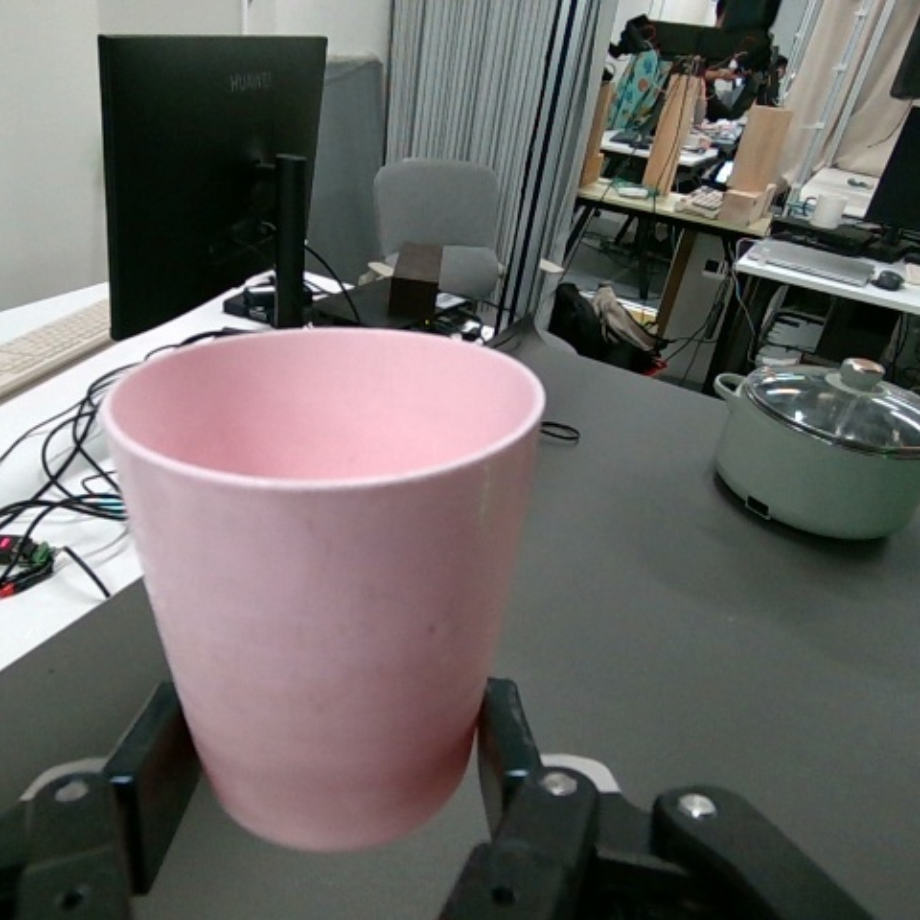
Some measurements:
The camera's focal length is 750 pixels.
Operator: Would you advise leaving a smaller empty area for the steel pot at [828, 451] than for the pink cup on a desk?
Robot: no
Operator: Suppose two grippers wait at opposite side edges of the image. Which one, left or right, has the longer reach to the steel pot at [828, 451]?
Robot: left
